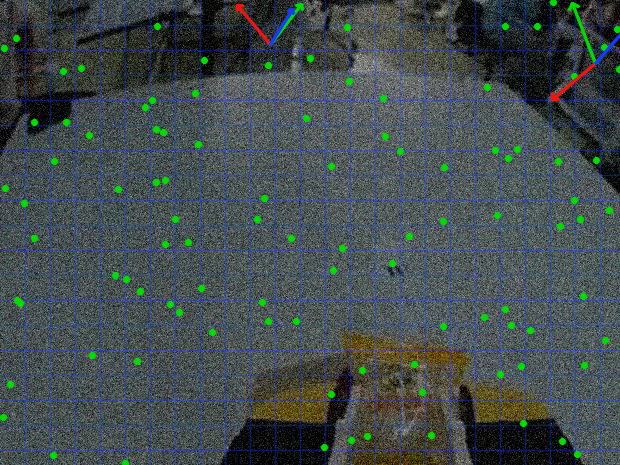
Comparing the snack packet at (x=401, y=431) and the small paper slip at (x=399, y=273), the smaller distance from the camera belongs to the snack packet.
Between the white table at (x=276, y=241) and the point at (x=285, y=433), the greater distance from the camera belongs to the white table at (x=276, y=241).
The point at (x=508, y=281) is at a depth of 39.9 centimetres.
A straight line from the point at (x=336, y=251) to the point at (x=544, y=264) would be 29.0 centimetres long.
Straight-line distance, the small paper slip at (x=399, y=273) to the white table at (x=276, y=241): 14.4 centimetres.
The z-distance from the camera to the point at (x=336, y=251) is 40.9 centimetres.
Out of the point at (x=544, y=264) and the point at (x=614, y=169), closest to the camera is the point at (x=544, y=264).
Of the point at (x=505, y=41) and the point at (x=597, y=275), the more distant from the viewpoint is the point at (x=505, y=41).
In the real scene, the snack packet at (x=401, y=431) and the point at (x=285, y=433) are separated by 5.0 centimetres, point to point.
